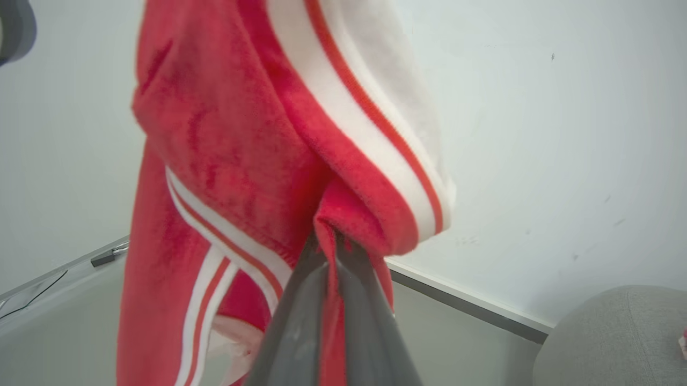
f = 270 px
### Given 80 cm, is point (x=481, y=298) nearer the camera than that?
yep

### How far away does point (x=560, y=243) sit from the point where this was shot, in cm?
approximately 48.9 cm

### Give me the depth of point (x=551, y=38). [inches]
approximately 15.0 in

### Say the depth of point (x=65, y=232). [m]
approximately 0.711 m

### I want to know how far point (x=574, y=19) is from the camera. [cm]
approximately 35.7 cm

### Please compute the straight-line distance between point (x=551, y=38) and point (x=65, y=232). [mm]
approximately 1208 mm

